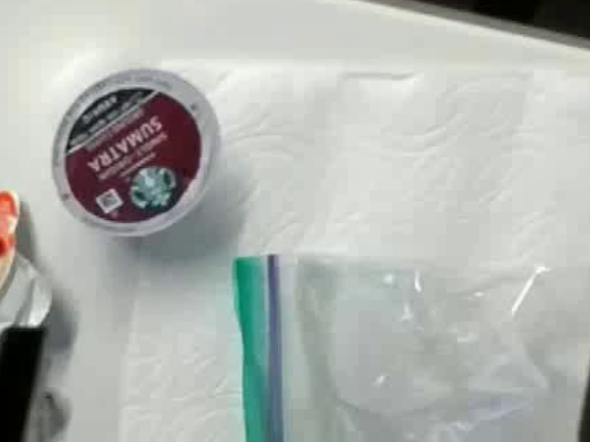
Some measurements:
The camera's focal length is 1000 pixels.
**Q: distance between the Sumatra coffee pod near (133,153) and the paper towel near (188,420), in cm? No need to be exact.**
about 13 centimeters

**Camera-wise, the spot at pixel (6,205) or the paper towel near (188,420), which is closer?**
the spot at pixel (6,205)

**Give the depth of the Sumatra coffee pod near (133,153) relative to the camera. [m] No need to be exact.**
about 0.29 meters

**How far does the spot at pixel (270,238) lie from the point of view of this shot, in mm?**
about 362 millimeters

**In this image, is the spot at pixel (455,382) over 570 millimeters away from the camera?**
no

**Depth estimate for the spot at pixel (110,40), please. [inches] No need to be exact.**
about 12 inches

